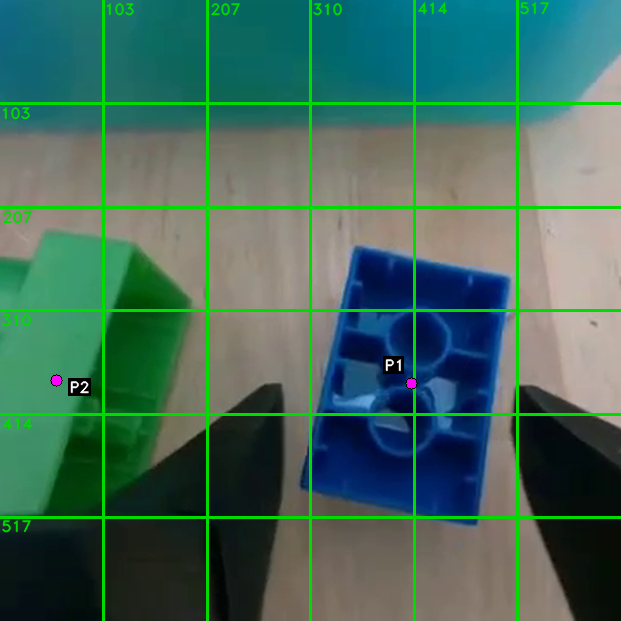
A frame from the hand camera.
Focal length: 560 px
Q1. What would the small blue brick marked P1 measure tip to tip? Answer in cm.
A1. about 5 centimeters

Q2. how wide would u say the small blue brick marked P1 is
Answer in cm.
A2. about 3 centimeters

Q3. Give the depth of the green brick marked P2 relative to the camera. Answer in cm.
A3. about 9 centimeters

